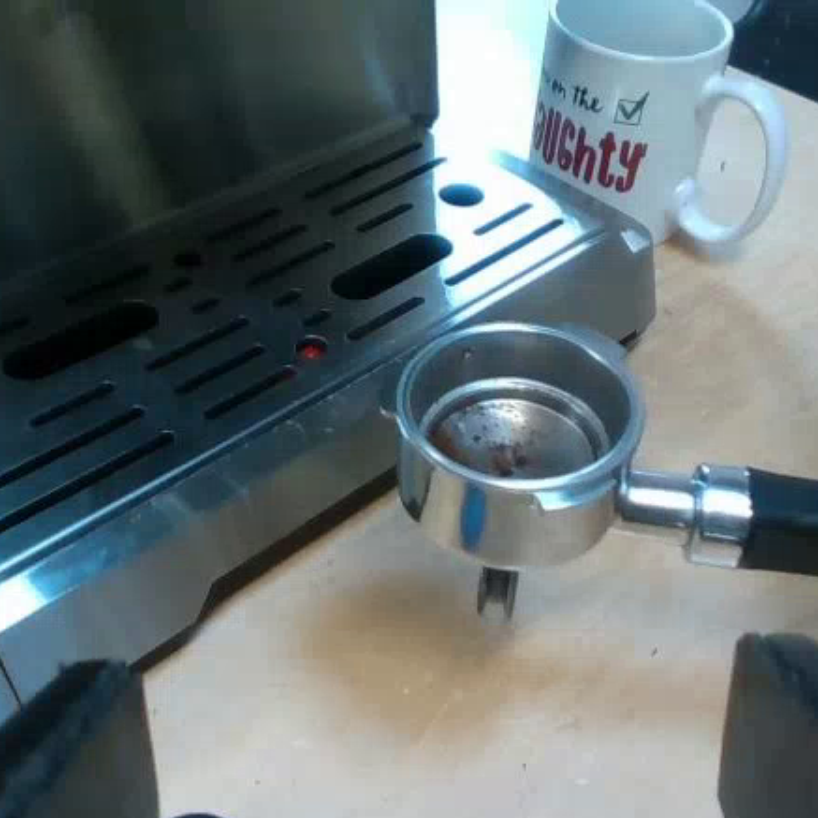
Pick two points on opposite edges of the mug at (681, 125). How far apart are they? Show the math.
True size ≈ 11.2 cm
Endpoints: (535, 105), (786, 140)
Apparent size = sqrt((786 - 535)^2 + (140 - 105)^2) = 253 px
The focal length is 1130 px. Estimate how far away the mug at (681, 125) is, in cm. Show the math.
Depth = focal length * true size / apparent size = 1130 * 11.2 / 253 = 50.0 cm
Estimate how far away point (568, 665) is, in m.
0.367
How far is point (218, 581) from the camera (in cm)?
34.9
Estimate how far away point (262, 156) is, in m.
0.454
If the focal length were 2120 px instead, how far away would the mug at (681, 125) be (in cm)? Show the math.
Depth = focal length * true size / apparent size = 2120 * 11.2 / 253 = 93.8 cm
